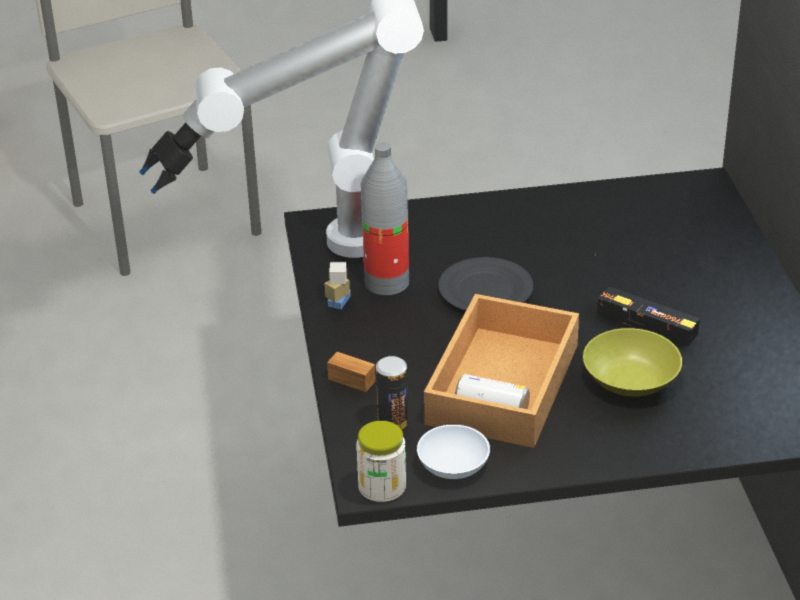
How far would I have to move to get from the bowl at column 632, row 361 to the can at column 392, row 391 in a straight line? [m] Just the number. 0.48
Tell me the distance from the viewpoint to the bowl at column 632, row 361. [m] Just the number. 3.05
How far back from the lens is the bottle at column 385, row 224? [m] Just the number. 3.14
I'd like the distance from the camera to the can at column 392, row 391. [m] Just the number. 2.86
